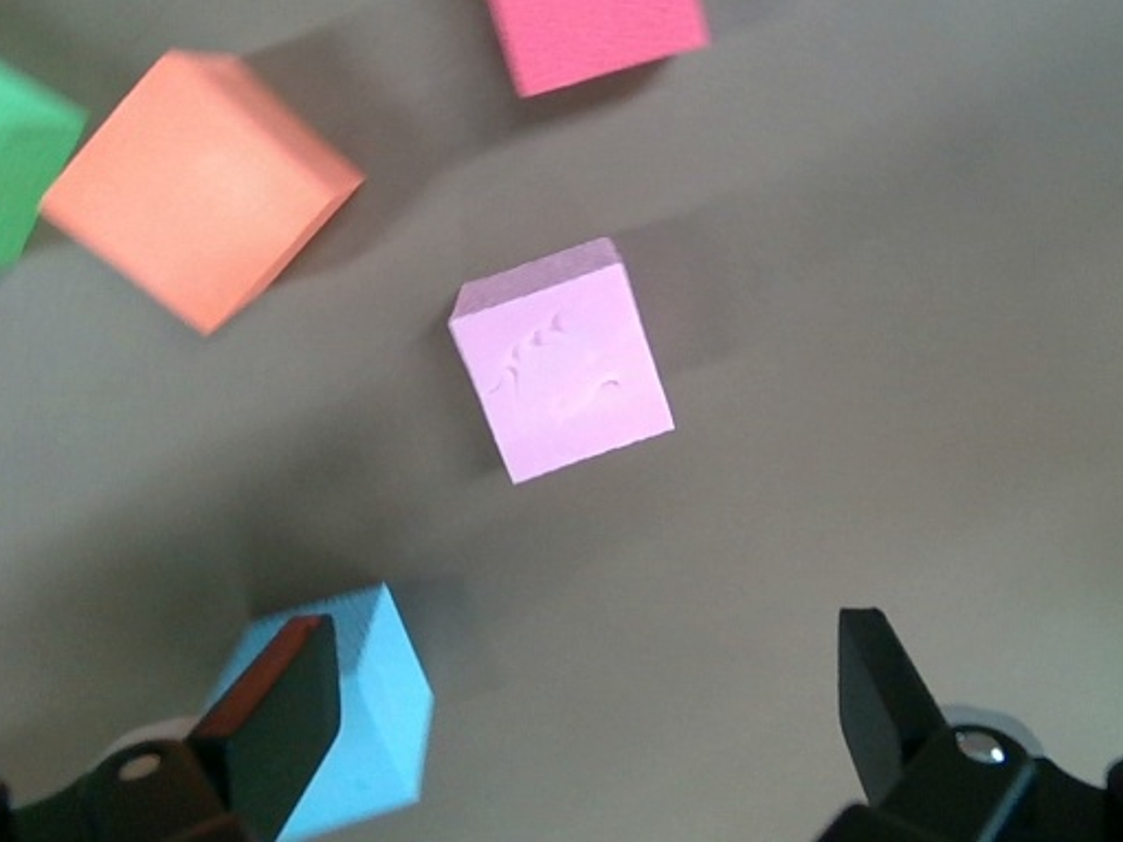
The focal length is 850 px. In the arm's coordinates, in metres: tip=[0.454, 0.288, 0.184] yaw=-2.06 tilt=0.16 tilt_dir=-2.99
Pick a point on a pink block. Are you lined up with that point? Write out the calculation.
Pink block: pixel (548, 335)
Where the gripper would land: (571, 400)
Offset right in the image ≈ -0.008 m
Offset up in the image ≈ 0.023 m
Image right, in the arm's axes = (cos(yaw), sin(yaw)) = (cos(-2.06), sin(-2.06)) = (-0.470, -0.883)
Image up, in the arm's axes = (-sin(yaw), cos(yaw)) = (0.883, -0.470)
Move = offset right × image right + offset up × image up = -0.008 × (-0.470, -0.883) + 0.023 × (0.883, -0.470) = (0.024, -0.004) m
Target = tip + move = (0.454, 0.288) + (0.024, -0.004) = (0.478, 0.284) m
Distance to move = √(0.024² + (-0.004)²) = 0.024 m
Lined up (within 0.02 m)? 0.024 ≥ 0.02, so no
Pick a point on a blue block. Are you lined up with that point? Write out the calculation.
Blue block: pixel (368, 777)
Where the gripper would land: (571, 400)
Offset right in the image ≈ -0.080 m
Offset up in the image ≈ -0.143 m
Image right, in the arm's axes = (cos(yaw), sin(yaw)) = (cos(-2.06), sin(-2.06)) = (-0.470, -0.883)
Image up, in the arm's axes = (-sin(yaw), cos(yaw)) = (0.883, -0.470)
Move = offset right × image right + offset up × image up = -0.080 × (-0.470, -0.883) + (-0.143) × (0.883, -0.470) = (-0.089, 0.138) m
Target = tip + move = (0.454, 0.288) + (-0.089, 0.138) = (0.365, 0.426) m
Distance to move = √((-0.089)² + 0.138²) = 0.164 m
Lined up (within 0.02 m)? 0.164 ≥ 0.02, so no
